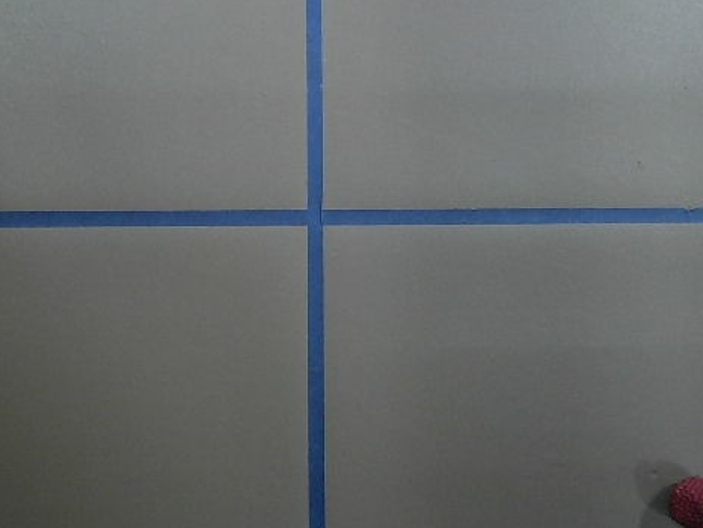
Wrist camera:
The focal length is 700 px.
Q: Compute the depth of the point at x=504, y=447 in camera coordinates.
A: 43.1 cm.
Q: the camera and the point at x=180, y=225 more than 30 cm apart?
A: Yes.
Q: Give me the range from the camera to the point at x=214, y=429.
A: 42.6 cm.
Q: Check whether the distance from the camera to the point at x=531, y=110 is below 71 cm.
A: Yes.
